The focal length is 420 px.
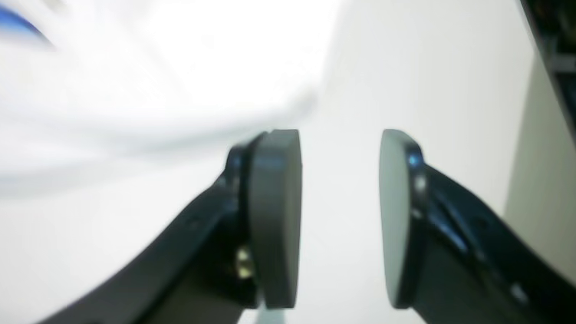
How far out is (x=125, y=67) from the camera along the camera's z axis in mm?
257

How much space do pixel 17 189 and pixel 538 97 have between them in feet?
1.28

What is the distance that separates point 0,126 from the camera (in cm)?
22.5

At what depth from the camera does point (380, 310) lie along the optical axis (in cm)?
24.6

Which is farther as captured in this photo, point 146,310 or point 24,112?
point 24,112

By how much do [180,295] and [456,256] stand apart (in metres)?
0.05

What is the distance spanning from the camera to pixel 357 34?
319mm

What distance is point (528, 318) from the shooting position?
0.05m

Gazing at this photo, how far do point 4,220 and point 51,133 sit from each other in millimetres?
46

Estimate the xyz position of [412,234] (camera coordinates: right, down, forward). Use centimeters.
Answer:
(2.5, 1.5, 8.2)

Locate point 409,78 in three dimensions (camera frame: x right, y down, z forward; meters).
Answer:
(0.096, -0.065, 0.320)

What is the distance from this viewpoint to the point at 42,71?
0.794ft

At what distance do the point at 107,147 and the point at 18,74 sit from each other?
0.06 meters

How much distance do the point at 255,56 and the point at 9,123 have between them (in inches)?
5.30

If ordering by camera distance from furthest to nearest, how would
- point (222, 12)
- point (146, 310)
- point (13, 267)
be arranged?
point (222, 12), point (13, 267), point (146, 310)

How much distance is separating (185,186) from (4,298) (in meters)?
0.09

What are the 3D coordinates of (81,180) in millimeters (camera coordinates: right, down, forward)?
(-99, 9, 226)

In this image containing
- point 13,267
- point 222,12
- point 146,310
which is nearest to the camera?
point 146,310

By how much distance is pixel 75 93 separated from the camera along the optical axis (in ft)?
0.79

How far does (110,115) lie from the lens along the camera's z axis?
0.796 ft

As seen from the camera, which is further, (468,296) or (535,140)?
(535,140)

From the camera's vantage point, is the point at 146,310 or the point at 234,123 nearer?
the point at 146,310

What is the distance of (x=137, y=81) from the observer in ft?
0.84
